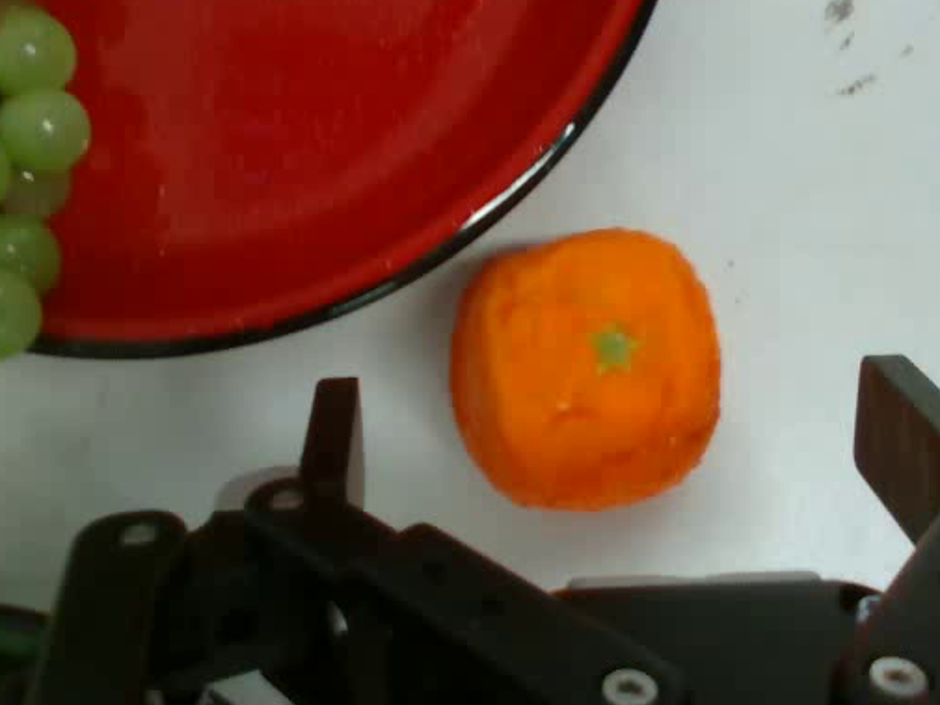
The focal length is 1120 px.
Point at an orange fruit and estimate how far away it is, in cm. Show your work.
Position in the image: (585, 346)
Edge pixels: (453, 401), (716, 344)
Size in the image = sqrt((716 - 453)**2 + (401 - 344)**2) = 269 px
Physical size ~ 5.4 cm
Distance = focal length * physical size / size in the image = 1120 * 5.4 / 269 = 22.5 cm
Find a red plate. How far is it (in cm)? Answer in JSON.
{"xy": [350, 32], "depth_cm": 26.8}
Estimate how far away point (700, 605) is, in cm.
11.4
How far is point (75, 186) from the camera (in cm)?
26.0
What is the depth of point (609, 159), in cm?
26.7
